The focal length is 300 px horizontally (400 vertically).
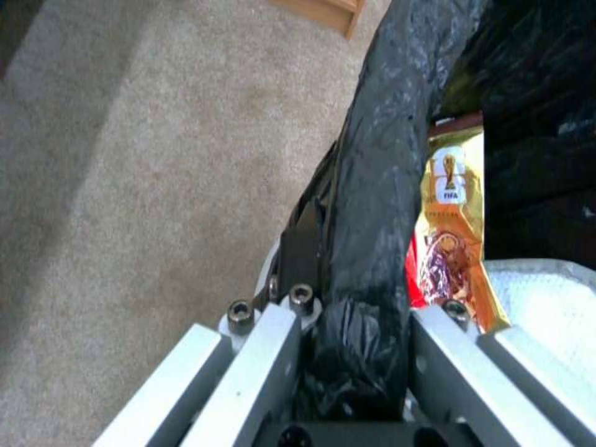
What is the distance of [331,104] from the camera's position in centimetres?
69.4

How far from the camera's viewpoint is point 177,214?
0.515 meters

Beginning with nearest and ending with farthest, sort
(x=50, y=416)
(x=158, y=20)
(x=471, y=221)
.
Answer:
(x=471, y=221)
(x=50, y=416)
(x=158, y=20)

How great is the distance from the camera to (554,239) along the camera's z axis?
0.219m

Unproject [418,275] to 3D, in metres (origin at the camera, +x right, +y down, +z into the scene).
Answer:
(0.084, 0.028, 0.212)

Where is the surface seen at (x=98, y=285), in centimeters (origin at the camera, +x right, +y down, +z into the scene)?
(-29.7, 7.1, 44.7)

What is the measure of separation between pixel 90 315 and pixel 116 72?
343 mm

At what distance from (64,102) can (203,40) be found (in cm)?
27.6

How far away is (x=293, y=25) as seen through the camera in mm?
742

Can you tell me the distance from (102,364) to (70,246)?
0.144 meters

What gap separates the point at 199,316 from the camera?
474 millimetres

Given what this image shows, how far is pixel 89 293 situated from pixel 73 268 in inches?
1.51

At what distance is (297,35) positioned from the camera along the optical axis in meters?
0.734

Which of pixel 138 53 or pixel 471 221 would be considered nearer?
pixel 471 221

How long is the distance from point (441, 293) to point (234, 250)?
0.378 m

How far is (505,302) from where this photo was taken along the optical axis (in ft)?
0.735

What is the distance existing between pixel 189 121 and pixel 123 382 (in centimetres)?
35.1

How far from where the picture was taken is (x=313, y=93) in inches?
27.13

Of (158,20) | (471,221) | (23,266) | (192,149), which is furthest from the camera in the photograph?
(158,20)

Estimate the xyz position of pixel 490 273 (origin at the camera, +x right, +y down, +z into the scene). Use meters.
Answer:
(0.153, 0.030, 0.239)

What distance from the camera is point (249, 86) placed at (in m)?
0.645

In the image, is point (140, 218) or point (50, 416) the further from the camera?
point (140, 218)

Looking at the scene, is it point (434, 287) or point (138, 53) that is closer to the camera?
point (434, 287)
